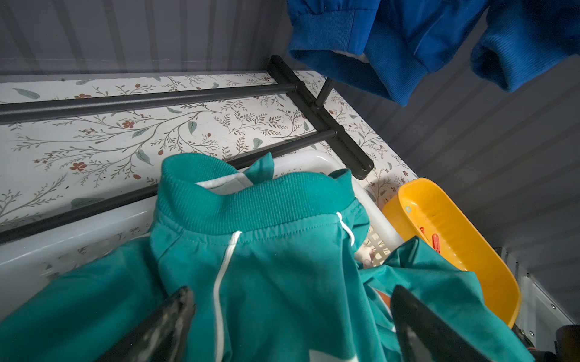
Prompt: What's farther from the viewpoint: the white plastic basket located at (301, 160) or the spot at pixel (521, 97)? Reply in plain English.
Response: I think the spot at pixel (521, 97).

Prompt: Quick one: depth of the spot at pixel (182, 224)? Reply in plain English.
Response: The depth is 14.2cm.

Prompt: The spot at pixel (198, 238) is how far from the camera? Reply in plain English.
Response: The camera is 14.2cm from the spot at pixel (198, 238).

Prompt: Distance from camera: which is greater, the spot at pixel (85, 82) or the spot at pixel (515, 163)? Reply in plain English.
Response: The spot at pixel (515, 163) lies farther out.

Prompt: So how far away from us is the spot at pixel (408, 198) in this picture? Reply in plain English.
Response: 46.6cm, roughly.

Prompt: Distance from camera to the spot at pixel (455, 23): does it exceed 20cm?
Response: yes

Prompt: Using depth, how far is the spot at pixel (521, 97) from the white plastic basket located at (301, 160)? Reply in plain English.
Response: 52.7cm

